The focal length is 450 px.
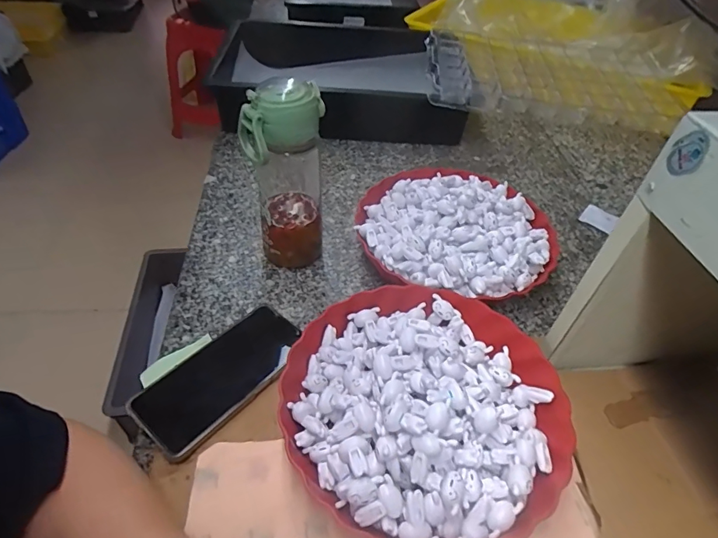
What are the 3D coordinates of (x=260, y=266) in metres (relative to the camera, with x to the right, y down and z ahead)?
(-0.120, -0.002, 0.551)

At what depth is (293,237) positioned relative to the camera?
1.674 feet

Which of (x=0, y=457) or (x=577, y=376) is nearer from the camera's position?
(x=0, y=457)

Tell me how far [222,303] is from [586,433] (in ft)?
1.266

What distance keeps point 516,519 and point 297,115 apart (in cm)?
38.1

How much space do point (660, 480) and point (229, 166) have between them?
63.9cm

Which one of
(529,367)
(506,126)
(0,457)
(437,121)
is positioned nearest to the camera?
(0,457)

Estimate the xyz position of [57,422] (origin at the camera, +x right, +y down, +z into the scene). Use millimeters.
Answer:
(-221, 112, 332)

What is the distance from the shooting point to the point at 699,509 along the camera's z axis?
0.370 meters

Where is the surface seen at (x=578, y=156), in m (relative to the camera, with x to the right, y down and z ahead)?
(0.381, -0.195, 0.788)

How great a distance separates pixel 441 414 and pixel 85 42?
2.599 metres

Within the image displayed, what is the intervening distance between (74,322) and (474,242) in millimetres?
1281

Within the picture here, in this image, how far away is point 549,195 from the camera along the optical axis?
0.699 m

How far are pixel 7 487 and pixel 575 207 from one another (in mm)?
719

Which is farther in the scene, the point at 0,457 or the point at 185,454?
the point at 185,454

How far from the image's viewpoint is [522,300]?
55.0cm

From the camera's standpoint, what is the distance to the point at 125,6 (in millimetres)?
2294

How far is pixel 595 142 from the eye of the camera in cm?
82.2

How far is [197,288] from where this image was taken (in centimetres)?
51.5

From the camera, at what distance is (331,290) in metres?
0.536

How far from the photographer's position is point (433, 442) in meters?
0.336

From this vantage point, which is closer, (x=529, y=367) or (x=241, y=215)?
(x=529, y=367)

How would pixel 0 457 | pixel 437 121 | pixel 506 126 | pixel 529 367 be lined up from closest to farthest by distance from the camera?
pixel 0 457, pixel 529 367, pixel 437 121, pixel 506 126
